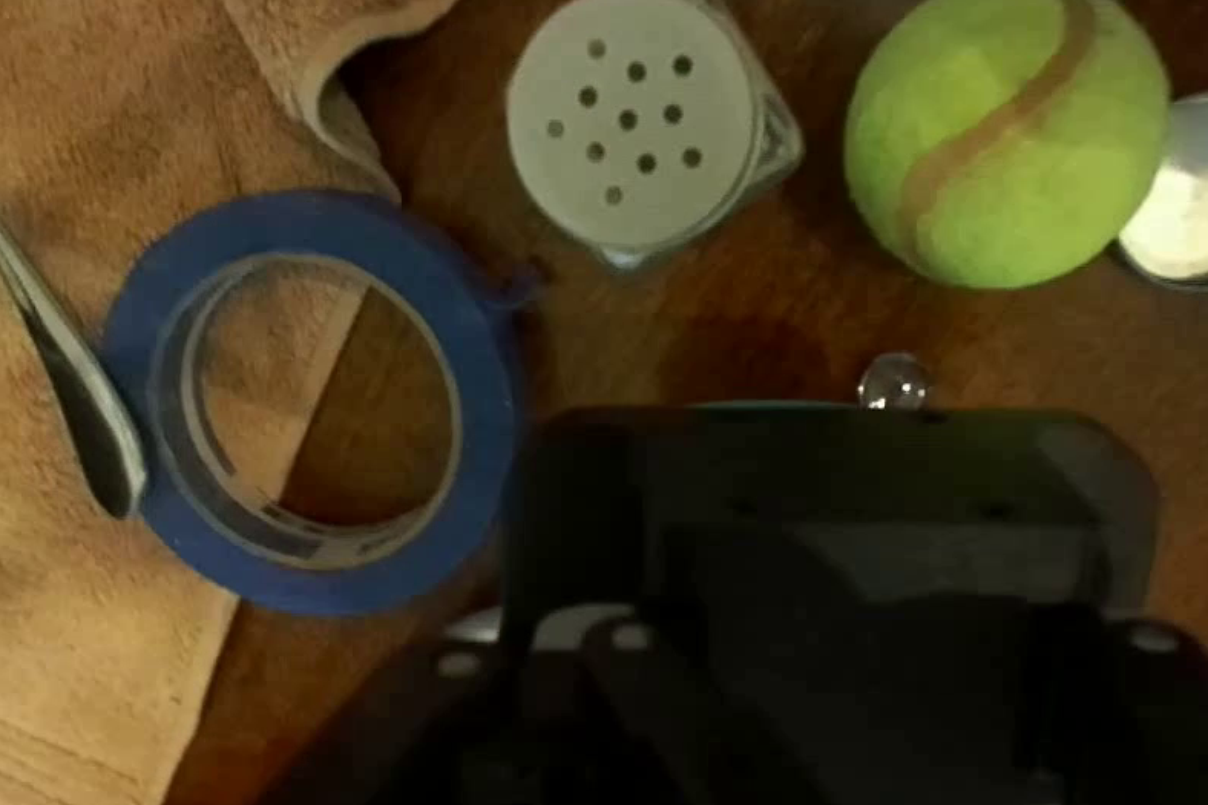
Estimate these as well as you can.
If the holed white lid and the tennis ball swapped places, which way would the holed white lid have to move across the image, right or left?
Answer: right
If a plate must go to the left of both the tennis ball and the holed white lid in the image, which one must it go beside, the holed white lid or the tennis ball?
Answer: the holed white lid
